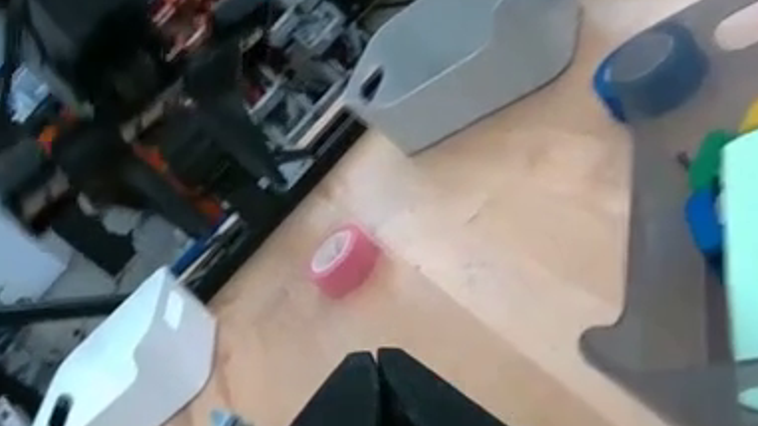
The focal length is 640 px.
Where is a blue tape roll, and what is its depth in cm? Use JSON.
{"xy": [657, 68], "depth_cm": 29.7}
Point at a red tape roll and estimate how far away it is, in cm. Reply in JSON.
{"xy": [349, 253], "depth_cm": 51.8}
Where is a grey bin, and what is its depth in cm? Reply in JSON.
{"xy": [454, 72], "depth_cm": 51.5}
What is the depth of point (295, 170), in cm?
76.7
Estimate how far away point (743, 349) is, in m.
0.208
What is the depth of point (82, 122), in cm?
32.8
